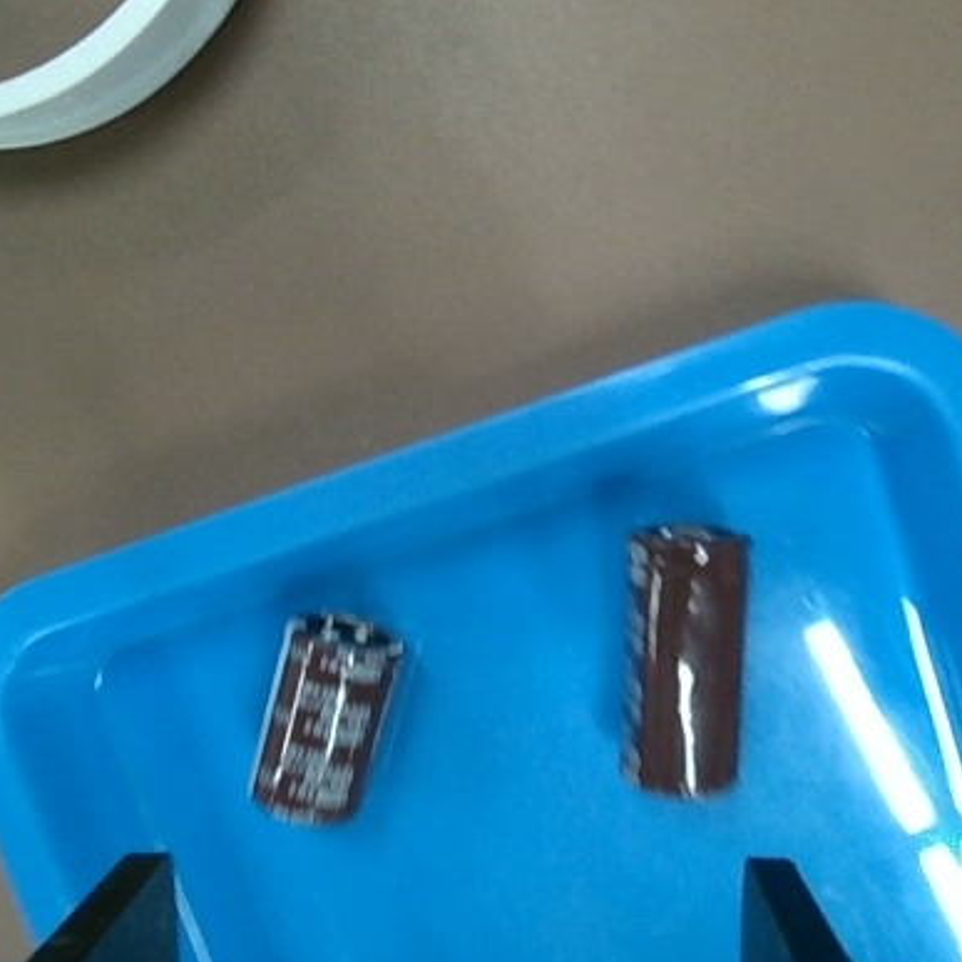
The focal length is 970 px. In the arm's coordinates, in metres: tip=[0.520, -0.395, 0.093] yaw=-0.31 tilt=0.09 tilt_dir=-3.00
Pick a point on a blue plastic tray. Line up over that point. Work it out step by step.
Blue plastic tray: at (508, 943)
Spot straight below the gripper: (511, 729)
Gap right in the picture ≈ -0.002 m
Gap up in the picture ≈ -0.063 m
Picture right, in the arm's axes = (cos(yaw), sin(yaw)) = (cos(-0.31), sin(-0.31)) = (0.952, -0.305)
Picture up, in the arm's axes = (-sin(yaw), cos(yaw)) = (0.305, 0.952)
Move = gap right · picture right + gap up · picture up = -0.002 · (0.952, -0.305) + (-0.063) · (0.305, 0.952) = (-0.021, -0.059) m
New position = tip + move = (0.520, -0.395) + (-0.021, -0.059) = (0.499, -0.454) m
Distance to move = √((-0.021)² + (-0.059)²) = 0.063 m
Lined up before the move (within 0.02 m)? 0.063 ≥ 0.02, so no
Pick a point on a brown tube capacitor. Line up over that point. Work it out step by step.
Brown tube capacitor: at (687, 570)
Spot straight below the gripper: (511, 729)
Gap right in the picture ≈ 0.045 m
Gap up in the picture ≈ 0.047 m
Picture right, in the arm's axes = (cos(yaw), sin(yaw)) = (cos(-0.31), sin(-0.31)) = (0.952, -0.305)
Picture up, in the arm's axes = (-sin(yaw), cos(yaw)) = (0.305, 0.952)
Move = gap right · picture right + gap up · picture up = 0.045 · (0.952, -0.305) + 0.047 · (0.305, 0.952) = (0.057, 0.031) m
New position = tip + move = (0.520, -0.395) + (0.057, 0.031) = (0.577, -0.364) m
Distance to move = √(0.057² + 0.031²) = 0.065 m
Lined up before the move (within 0.02 m)? 0.065 ≥ 0.02, so no
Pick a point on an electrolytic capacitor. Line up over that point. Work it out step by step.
Electrolytic capacitor: at (339, 659)
Spot straight below the gripper: (511, 729)
Gap right in the picture ≈ -0.038 m
Gap up in the picture ≈ 0.026 m
Picture right, in the arm's axes = (cos(yaw), sin(yaw)) = (cos(-0.31), sin(-0.31)) = (0.952, -0.305)
Picture up, in the arm's axes = (-sin(yaw), cos(yaw)) = (0.305, 0.952)
Move = gap right · picture right + gap up · picture up = -0.038 · (0.952, -0.305) + 0.026 · (0.305, 0.952) = (-0.028, 0.036) m
New position = tip + move = (0.520, -0.395) + (-0.028, 0.036) = (0.492, -0.359) m
Distance to move = √((-0.028)² + 0.036²) = 0.046 m
Lined up before the move (within 0.02 m)? 0.046 ≥ 0.02, so no
